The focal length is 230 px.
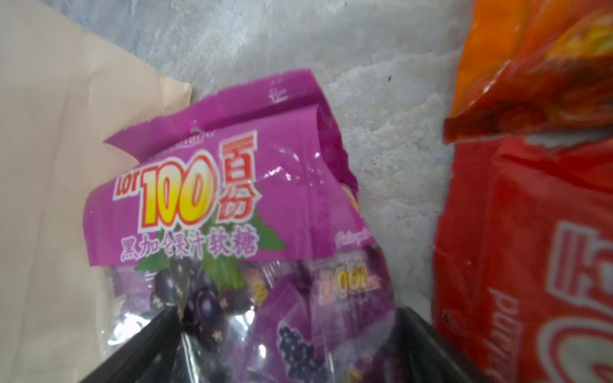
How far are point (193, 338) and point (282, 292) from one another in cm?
4.1

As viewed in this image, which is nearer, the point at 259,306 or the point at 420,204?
the point at 259,306

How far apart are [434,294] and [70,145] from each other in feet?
0.629

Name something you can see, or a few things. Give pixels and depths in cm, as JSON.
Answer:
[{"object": "purple grape pack", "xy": [226, 198], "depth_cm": 8.1}, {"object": "red pack", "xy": [542, 268], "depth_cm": 6.2}]

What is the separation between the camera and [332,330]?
72 mm

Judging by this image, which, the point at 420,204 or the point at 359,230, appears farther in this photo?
the point at 420,204

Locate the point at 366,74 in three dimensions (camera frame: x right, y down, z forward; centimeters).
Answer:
(3.1, -5.8, 12.3)

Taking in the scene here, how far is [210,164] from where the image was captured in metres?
0.085

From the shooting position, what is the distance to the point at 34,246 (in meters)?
0.106

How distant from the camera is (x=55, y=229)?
11.2cm

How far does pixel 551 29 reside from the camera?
0.238 feet

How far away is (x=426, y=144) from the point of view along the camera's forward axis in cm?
11.2

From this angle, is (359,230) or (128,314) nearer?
(359,230)

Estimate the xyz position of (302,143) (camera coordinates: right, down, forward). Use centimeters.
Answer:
(-0.2, -1.4, 7.3)

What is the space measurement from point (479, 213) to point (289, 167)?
0.216 feet

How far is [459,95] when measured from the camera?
9.5cm

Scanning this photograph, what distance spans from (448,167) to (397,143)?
0.024 metres

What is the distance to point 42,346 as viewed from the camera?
0.122m
